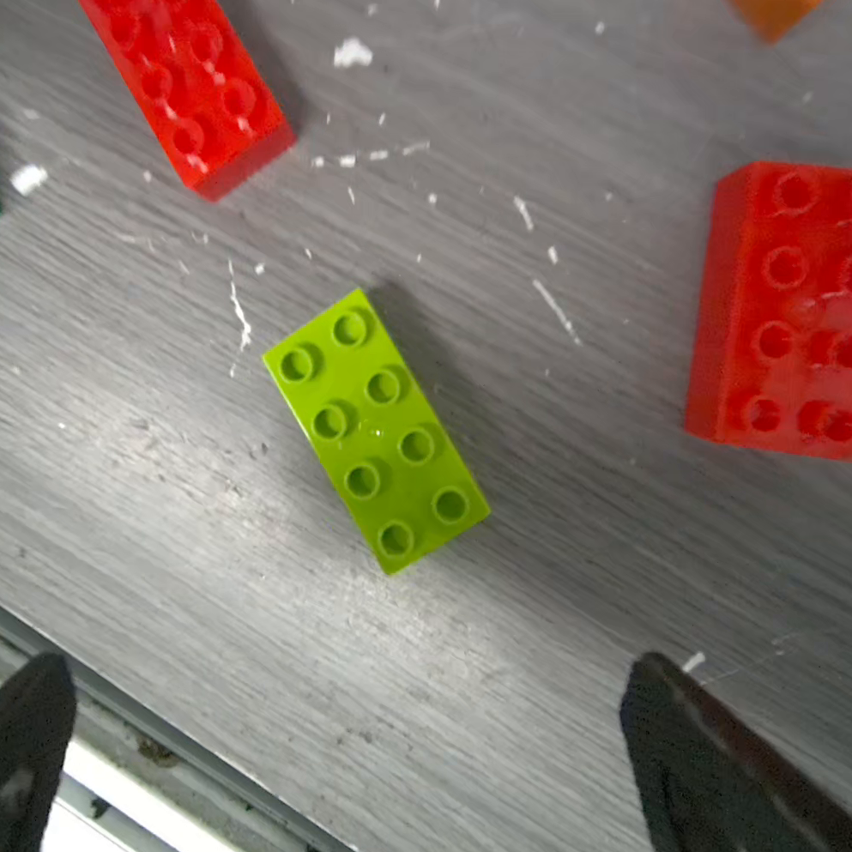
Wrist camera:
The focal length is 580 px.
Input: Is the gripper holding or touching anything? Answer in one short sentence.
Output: No, the gripper's fingers are open and not holding anything.
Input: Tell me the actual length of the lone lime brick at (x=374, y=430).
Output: 0.063 m
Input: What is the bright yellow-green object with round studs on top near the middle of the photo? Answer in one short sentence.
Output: It is a plastic toy building brick with two rows of four studs.
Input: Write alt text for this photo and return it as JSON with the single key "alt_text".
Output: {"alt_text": "Overhead view of a lime green toy brick and red toy bricks on a scuffed grey wood-grain surface, with dark gripper fingers at the lower corners."}
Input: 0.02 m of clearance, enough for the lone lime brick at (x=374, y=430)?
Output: nope
